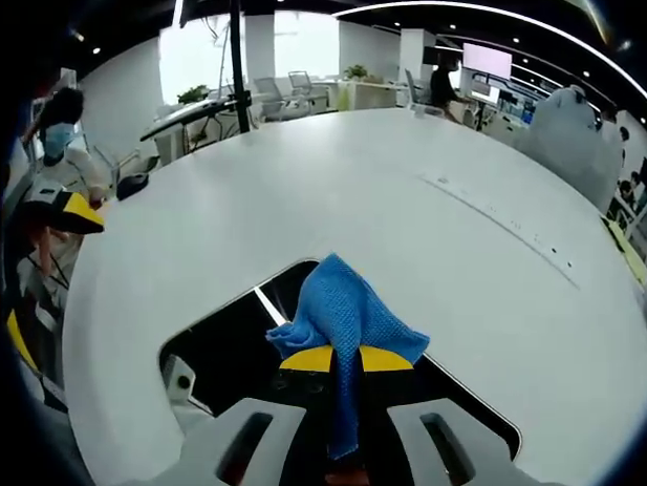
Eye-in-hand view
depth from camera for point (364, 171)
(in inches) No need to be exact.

12 inches

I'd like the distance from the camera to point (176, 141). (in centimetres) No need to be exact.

143 centimetres

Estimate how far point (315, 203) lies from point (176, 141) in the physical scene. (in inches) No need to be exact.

75 inches

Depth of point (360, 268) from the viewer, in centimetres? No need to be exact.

18 centimetres

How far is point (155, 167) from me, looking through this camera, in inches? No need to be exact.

65 inches

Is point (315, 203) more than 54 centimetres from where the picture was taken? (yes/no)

no

